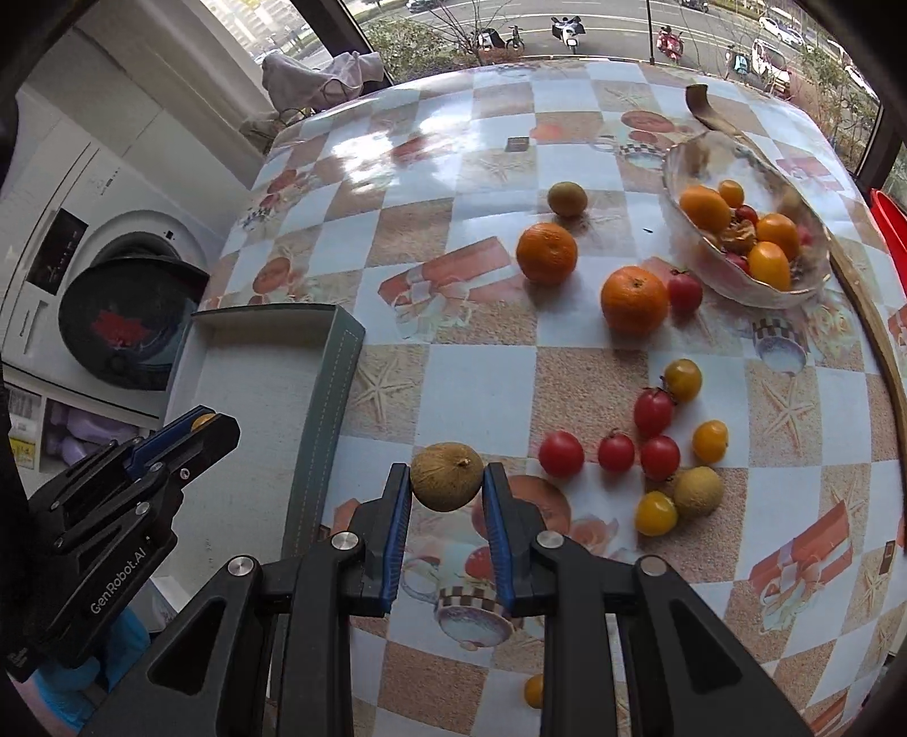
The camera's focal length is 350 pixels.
Question: Pretend the robot grabs the small yellow fruit at (656, 513) and brings it to the brown fruit at (445, 471). Does the gripper carry it left or right in the frame?
Answer: Left.

Question: So if the small yellow fruit at (656, 513) were to go to where the orange-yellow tomato at (710, 439) is, what's that move in the camera's left/right, up/down and forward/back? (Unit: inches)
Answer: Right by 1.2 inches, up by 1.3 inches, back by 0.1 inches.

Question: Does the brown fruit at (445, 471) come in narrower than 2 inches?
Answer: Yes.

